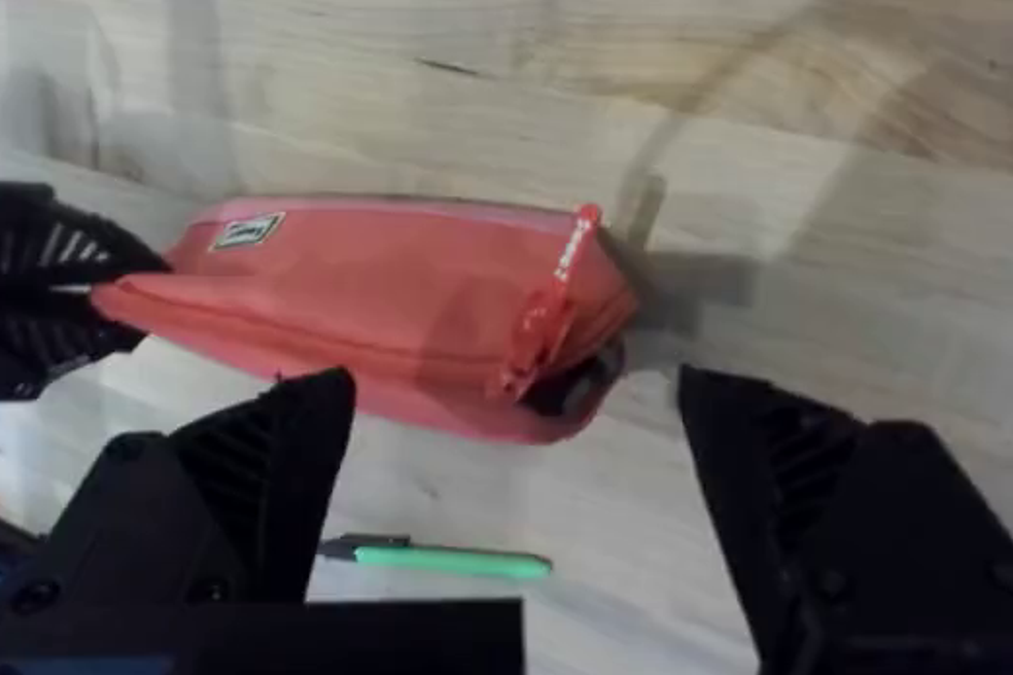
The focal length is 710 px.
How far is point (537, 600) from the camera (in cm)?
37.1
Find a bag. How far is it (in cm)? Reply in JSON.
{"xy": [457, 296], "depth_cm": 26.4}
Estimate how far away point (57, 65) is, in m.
0.39
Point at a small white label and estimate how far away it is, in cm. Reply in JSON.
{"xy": [251, 230], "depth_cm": 31.7}
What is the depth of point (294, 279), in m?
0.28
